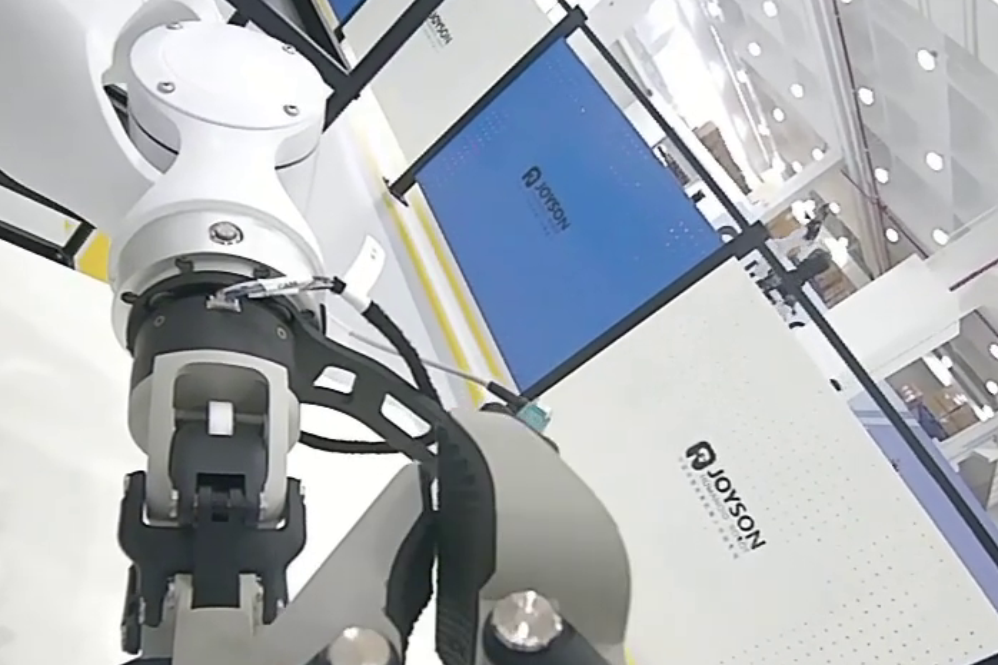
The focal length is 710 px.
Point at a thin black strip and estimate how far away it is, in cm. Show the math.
Position in the image: (572, 19)
Opposite edges: (393, 193), (581, 10)
Span in pixels = sqrt((581 - 393)**2 + (193 - 10)**2) = 262 px
True span ~ 65.8 cm
Distance = focal length * true span / span in pixels = 710 * 65.8 / 262 = 178.3 cm
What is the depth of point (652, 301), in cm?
150.9
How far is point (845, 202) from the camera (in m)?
3.995
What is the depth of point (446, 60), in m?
1.872
